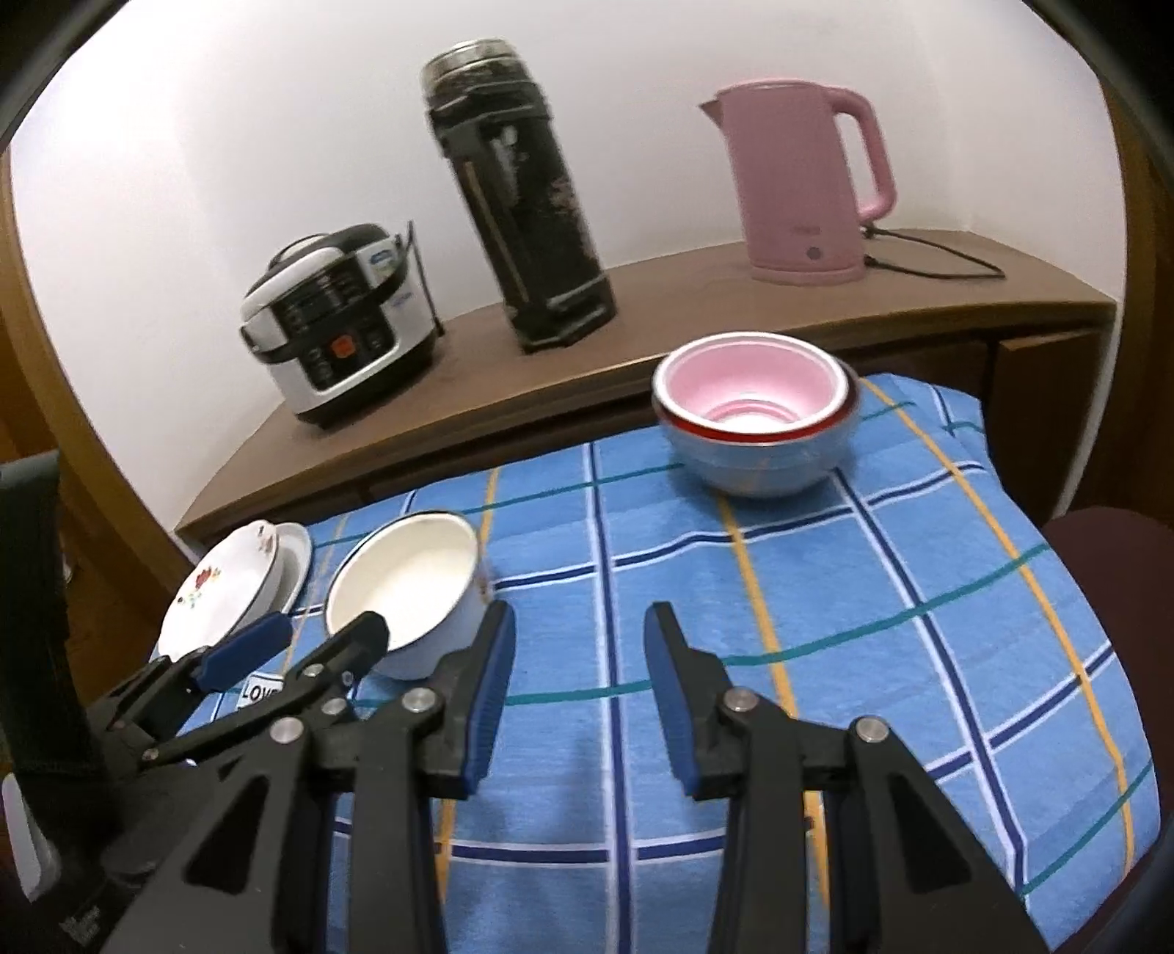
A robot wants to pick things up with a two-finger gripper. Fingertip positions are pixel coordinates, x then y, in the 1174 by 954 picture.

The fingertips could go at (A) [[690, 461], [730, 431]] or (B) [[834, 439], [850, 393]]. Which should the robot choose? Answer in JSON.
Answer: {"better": "A", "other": "too_narrow"}

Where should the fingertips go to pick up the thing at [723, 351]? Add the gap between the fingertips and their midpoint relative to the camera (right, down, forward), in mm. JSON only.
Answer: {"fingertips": [[814, 395], [875, 393]], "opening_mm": 40, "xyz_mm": [161, -64, 226]}

